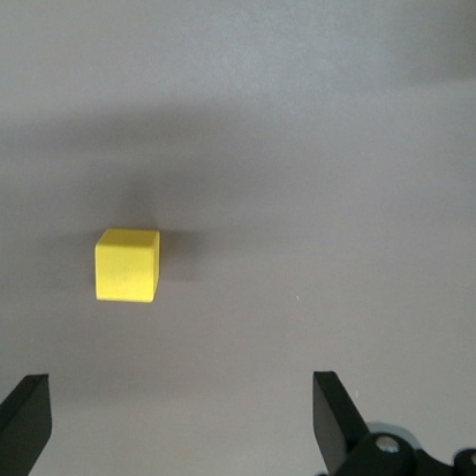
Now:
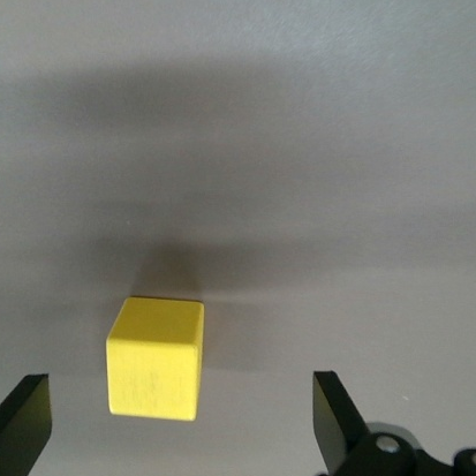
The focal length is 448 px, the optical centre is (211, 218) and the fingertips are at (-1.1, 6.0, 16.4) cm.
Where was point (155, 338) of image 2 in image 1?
[127, 244]
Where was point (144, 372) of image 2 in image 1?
[119, 267]
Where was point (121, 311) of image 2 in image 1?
[104, 235]
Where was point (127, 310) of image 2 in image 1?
[108, 233]
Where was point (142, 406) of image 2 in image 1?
[118, 292]
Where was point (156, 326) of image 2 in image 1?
[127, 239]
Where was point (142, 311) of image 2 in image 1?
[118, 233]
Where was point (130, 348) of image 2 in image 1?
[111, 249]
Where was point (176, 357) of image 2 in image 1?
[141, 255]
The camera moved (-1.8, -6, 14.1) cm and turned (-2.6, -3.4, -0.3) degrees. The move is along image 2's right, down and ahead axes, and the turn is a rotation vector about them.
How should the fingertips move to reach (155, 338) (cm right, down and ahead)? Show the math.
Match in image 1: (127, 244)
Lens distortion: small
Without the rotation = (127, 244) rotated by (2.6, 3.4, 0.3) degrees = (154, 223)
Shift in y = 223 - 338 = -115 px
Pixels from centre = 223 - 218 = 5 px
Depth = (focal length · move down - pixels from centre · move ahead) / shift = (448 · (-6) - 5 · 14.1) / (-115) = (-2688 - 70.5) / (-115) = -2758.5 / (-115) = 24.0 cm
Right of the camera = (x - centre x) · depth / focal length = (155 - 211) · 24.0 / 448 = -3.0 cm
Down from the camera = (y - centre y) · depth / focal length = (338 - 218) · 24.0 / 448 = 6.4 cm
Offset = (right, down, depth) - fingertips = (-3.0, 6.4, 24.0) - (-1.1, 6.0, 16.4) = (-1.9, 0.4, 7.6) cm
Between the fingers? no
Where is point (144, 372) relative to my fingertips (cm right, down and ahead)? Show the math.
Match in image 1: (119, 267)
Lens distortion: small
Without the rotation = (119, 267) rotated by (2.6, 3.4, 0.3) degrees = (147, 246)
Shift in y = 246 - 372 = -126 px
Pixels from centre = 246 - 218 = 28 px
Depth = (focal length · move down - pixels from centre · move ahead) / shift = (448 · (-6) - 28 · 14.1) / (-126) = (-2688 - 394.8) / (-126) = -3082.8 / (-126) = 24.5 cm
Right of the camera = (x - centre x) · depth / focal length = (144 - 211) · 24.5 / 448 = -3.7 cm
Down from the camera = (y - centre y) · depth / focal length = (372 - 218) · 24.5 / 448 = 8.4 cm
Offset = (right, down, depth) - fingertips = (-3.7, 8.4, 24.5) - (-1.1, 6.0, 16.4) = (-2.6, 2.4, 8.1) cm
Between the fingers? no
